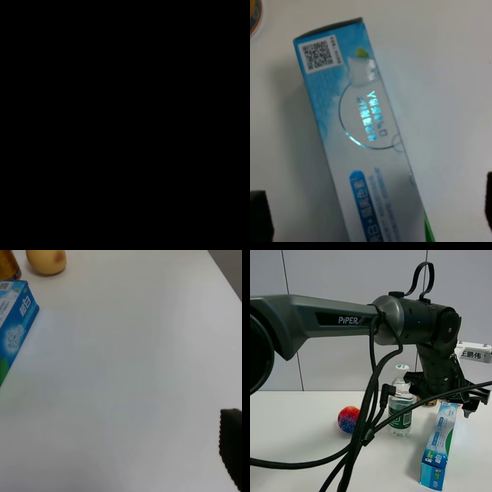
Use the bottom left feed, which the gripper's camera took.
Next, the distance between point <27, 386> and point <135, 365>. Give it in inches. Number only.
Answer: 6.9
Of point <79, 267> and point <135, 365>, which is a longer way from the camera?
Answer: point <79, 267>
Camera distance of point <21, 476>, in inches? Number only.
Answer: 12.9
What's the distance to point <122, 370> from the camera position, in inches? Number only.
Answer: 16.6
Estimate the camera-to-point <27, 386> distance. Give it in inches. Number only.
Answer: 16.2
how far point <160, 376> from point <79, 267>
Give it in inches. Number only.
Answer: 15.1
